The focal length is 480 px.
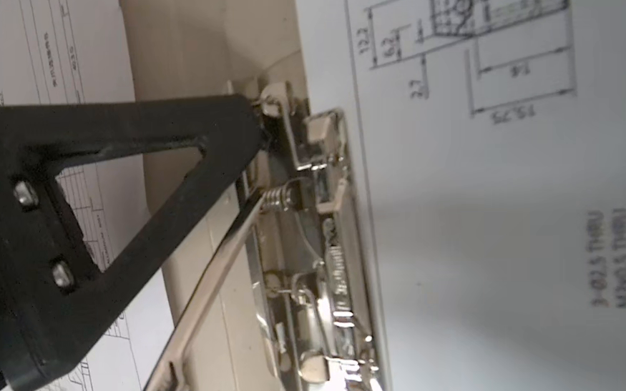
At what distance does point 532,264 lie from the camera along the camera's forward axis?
0.407ft

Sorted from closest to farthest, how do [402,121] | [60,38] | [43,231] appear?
1. [43,231]
2. [402,121]
3. [60,38]

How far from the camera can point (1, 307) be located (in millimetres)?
97

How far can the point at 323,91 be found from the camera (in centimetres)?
13.9

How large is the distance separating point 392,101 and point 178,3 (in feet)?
0.244

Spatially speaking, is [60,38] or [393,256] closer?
[393,256]

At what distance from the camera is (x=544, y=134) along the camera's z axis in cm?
12.1

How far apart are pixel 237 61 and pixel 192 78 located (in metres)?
0.018

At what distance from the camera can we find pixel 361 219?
0.455 feet

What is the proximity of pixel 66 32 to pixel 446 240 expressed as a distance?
6.12 inches

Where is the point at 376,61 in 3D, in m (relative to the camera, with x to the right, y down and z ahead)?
(0.013, -0.030, 0.133)

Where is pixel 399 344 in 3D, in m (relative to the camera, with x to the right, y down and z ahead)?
(0.021, 0.037, 0.138)

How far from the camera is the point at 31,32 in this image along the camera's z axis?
193 millimetres

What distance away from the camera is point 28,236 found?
4.05 inches

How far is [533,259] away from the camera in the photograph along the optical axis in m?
0.124

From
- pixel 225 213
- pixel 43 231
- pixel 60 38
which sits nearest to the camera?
pixel 43 231

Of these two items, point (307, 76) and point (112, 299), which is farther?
point (307, 76)

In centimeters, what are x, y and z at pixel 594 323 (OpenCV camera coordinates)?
(5.4, 2.5, 12.1)

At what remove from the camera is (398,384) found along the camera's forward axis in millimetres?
139

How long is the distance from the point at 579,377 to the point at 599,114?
50 mm

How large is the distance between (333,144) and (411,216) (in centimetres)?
2.6

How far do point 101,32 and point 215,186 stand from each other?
85mm
